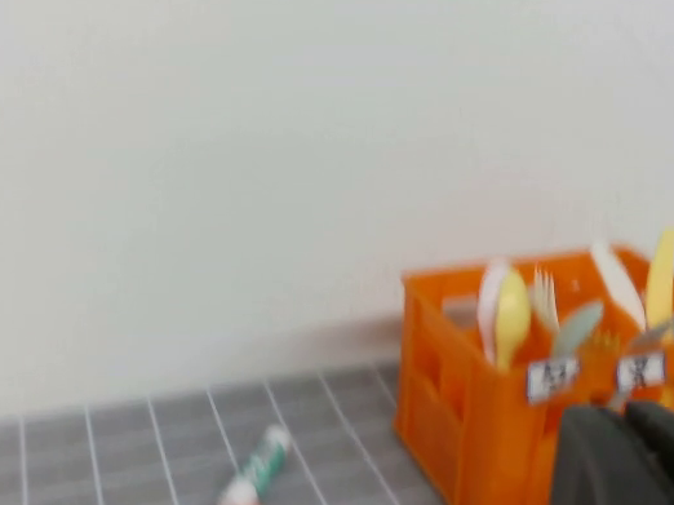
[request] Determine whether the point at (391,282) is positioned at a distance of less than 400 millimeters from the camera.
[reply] no
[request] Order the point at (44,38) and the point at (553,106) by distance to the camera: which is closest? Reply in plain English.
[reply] The point at (44,38) is closest.
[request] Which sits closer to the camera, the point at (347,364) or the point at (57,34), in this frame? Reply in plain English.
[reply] The point at (57,34) is nearer.
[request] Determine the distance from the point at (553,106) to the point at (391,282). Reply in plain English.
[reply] roughly 204 millimeters
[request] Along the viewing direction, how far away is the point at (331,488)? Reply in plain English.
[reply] The point at (331,488) sits about 564 millimeters away.
